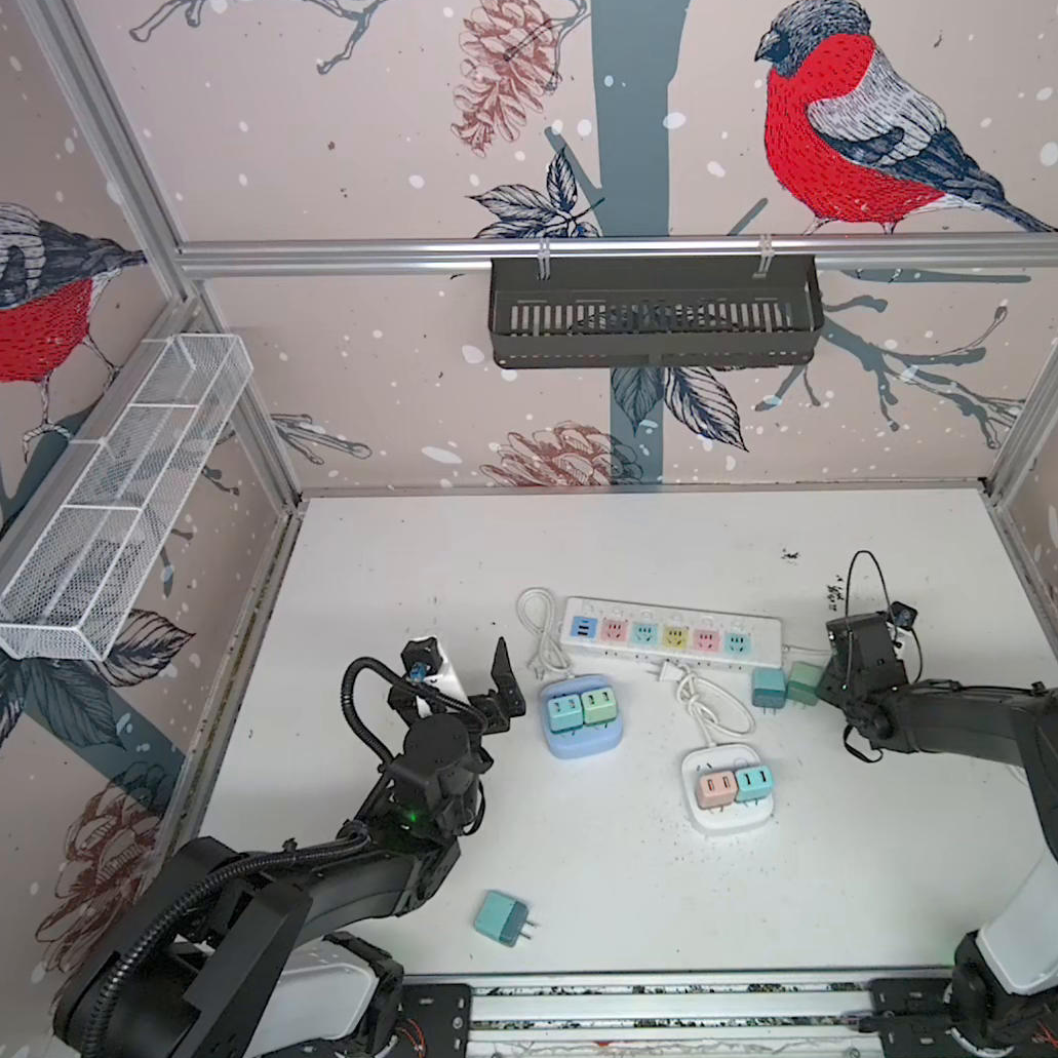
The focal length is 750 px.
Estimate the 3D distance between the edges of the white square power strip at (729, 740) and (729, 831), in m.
0.106
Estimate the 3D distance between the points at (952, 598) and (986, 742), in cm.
53.2
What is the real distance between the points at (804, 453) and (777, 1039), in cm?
82.4
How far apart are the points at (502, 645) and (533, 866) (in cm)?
26.1
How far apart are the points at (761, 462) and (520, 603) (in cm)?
47.2
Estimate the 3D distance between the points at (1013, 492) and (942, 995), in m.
0.812
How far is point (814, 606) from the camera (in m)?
1.088
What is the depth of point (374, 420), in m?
1.181
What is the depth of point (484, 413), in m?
1.161
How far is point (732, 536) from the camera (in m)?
1.184
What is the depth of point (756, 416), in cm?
118.0
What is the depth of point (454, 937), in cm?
81.3
